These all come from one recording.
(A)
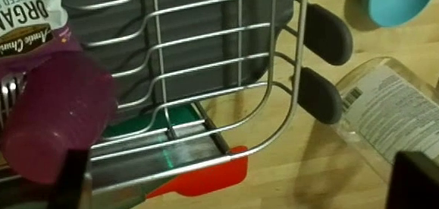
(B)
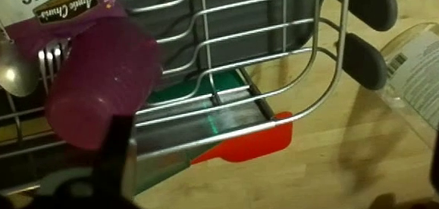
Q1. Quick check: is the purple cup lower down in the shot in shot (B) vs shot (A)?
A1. no

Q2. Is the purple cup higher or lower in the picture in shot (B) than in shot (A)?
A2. higher

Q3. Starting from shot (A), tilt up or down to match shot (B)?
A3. down

